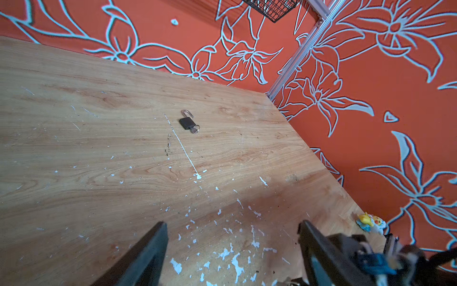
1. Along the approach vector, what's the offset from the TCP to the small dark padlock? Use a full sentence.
To be level with the small dark padlock, the gripper must still advance 31.2 centimetres.
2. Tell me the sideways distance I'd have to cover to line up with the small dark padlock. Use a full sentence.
The horizontal offset in the image from the tool tip to the small dark padlock is 10.9 centimetres left.
